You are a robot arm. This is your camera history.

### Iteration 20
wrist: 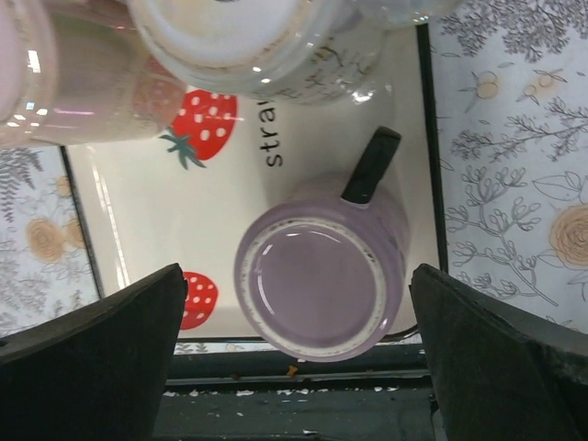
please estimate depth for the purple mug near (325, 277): 7.3 inches.
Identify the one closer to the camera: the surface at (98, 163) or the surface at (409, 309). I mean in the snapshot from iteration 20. The surface at (409, 309).
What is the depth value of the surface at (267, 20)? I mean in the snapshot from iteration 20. 5.3 inches.

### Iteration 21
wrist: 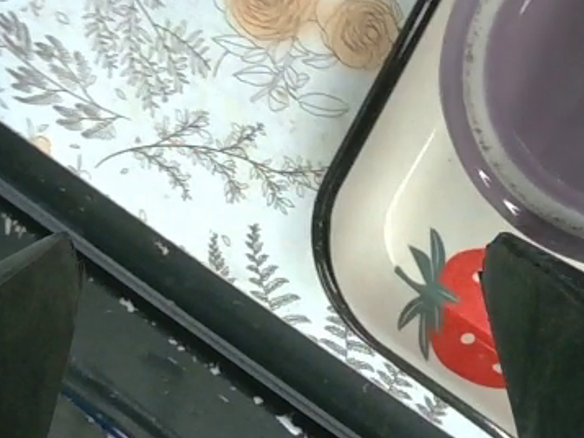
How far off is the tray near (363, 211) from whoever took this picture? 10.0 inches.
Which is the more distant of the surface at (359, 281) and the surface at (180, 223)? The surface at (180, 223).
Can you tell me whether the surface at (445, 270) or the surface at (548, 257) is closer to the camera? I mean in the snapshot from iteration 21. The surface at (548, 257).
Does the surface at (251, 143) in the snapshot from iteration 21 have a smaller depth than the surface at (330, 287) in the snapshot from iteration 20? Nope.

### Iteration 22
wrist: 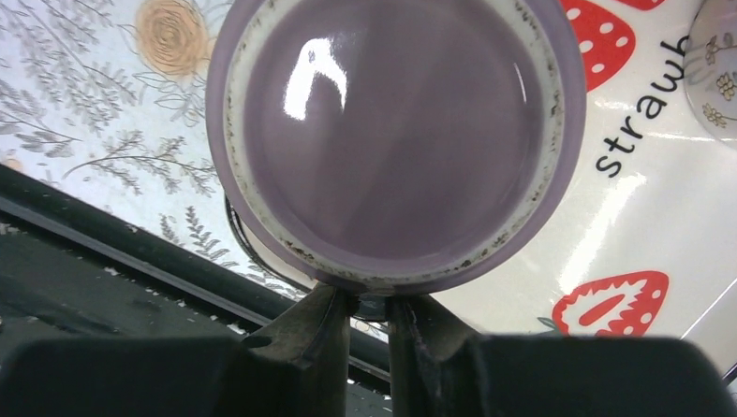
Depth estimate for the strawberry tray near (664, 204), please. 7.3 inches.

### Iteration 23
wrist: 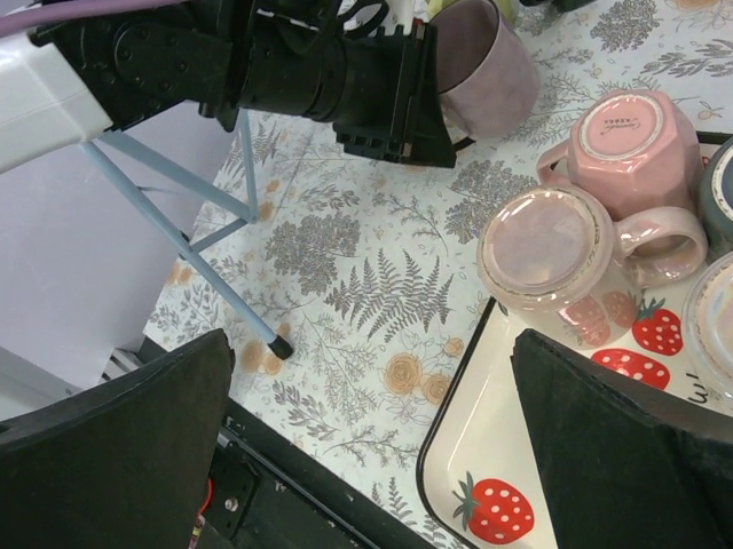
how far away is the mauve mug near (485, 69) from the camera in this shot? 14.9 inches.
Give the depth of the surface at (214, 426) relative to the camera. 5.3 inches.
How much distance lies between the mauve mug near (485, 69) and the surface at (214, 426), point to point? 13.4 inches.
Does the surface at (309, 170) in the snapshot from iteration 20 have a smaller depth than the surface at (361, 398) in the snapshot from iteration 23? Yep.
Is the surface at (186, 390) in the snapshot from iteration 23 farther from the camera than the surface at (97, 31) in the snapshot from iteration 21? Nope.

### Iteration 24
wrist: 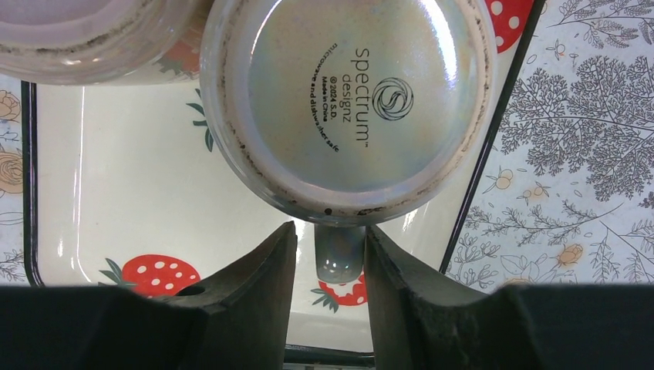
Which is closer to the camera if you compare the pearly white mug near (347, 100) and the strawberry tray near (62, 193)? The pearly white mug.
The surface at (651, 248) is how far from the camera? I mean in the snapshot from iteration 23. 12.5 inches.
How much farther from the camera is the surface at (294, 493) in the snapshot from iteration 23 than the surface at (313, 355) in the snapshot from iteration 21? 7.9 inches.
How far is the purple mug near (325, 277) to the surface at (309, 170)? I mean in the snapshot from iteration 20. 3.9 inches.
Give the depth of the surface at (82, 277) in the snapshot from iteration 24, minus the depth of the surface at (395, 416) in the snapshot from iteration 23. -9.2 inches.
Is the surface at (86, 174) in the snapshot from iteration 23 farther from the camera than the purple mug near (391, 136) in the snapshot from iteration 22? Yep.
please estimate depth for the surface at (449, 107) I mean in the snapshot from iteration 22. 3.4 inches.
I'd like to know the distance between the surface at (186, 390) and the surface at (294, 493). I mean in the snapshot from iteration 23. 16.6 inches.
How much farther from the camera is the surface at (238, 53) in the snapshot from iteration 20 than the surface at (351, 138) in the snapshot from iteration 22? 1.8 inches.
